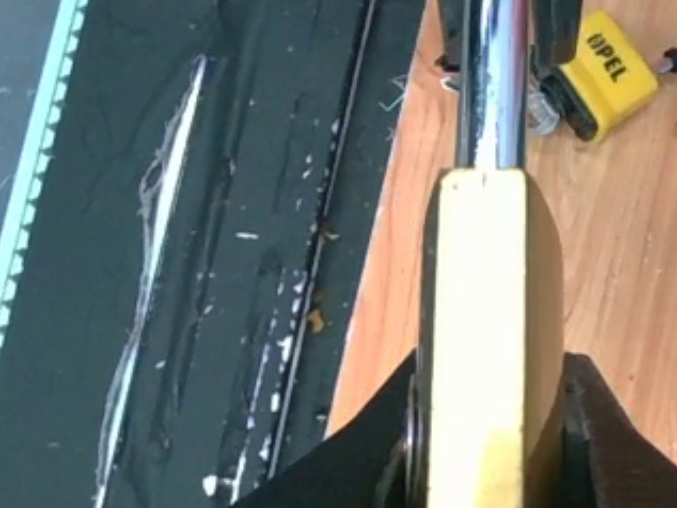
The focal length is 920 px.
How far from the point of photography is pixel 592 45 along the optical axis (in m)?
0.367

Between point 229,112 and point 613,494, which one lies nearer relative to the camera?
point 613,494

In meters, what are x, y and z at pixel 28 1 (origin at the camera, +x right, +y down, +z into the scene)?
(-0.129, -0.109, 0.432)

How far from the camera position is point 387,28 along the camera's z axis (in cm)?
41.2

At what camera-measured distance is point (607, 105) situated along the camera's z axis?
14.32 inches

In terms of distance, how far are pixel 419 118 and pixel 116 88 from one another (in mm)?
129

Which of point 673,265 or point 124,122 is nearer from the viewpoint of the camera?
point 673,265

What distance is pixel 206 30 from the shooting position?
1.372ft

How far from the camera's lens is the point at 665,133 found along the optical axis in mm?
384

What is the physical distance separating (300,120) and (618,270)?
0.498 ft

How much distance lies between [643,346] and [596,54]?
0.410ft

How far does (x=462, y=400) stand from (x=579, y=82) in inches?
11.85

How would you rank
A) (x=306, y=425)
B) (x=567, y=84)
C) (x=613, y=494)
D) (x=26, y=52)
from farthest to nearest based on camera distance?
(x=26, y=52)
(x=306, y=425)
(x=567, y=84)
(x=613, y=494)

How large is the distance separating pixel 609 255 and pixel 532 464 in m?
0.310

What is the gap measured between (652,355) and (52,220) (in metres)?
0.259

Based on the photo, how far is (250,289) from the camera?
1.330 feet

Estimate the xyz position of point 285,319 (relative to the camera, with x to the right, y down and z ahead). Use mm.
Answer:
(-20, 27, 402)

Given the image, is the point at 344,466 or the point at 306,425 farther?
the point at 306,425

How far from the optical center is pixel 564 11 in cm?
12.6

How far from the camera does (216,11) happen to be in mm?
418

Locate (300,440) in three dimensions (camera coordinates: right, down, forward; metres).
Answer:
(-0.014, 0.078, 0.397)

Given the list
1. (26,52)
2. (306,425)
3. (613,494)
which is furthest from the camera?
(26,52)

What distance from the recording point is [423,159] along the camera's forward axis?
402 millimetres
